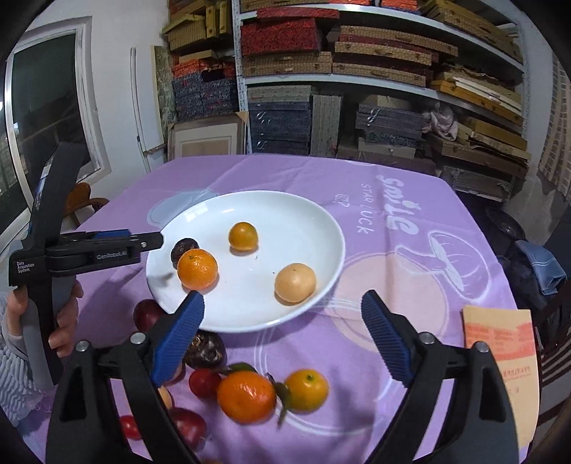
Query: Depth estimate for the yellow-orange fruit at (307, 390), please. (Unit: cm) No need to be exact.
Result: 13 centimetres
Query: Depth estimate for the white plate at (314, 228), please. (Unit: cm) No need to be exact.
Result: 31 centimetres
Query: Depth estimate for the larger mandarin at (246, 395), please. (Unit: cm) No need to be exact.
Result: 12 centimetres
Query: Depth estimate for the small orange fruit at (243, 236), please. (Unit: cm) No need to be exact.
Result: 29 centimetres
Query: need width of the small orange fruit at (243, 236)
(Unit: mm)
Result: 41 millimetres
